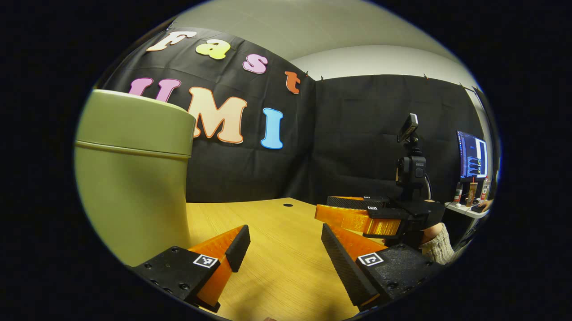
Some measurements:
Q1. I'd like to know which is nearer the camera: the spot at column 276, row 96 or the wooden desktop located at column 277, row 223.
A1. wooden desktop located at column 277, row 223

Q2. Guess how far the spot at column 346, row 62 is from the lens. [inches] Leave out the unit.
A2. 48.7

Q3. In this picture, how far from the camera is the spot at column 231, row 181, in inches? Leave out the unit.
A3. 27.1

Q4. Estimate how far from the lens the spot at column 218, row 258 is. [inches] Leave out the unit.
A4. 2.7

